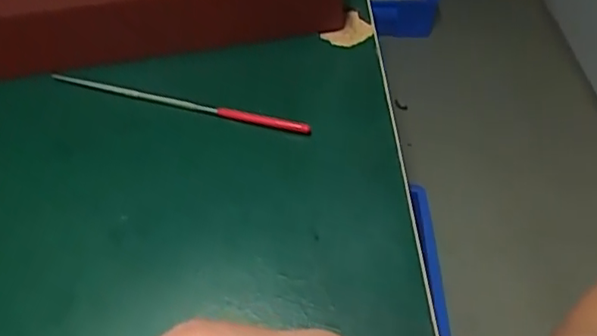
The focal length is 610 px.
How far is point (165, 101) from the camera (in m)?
0.293
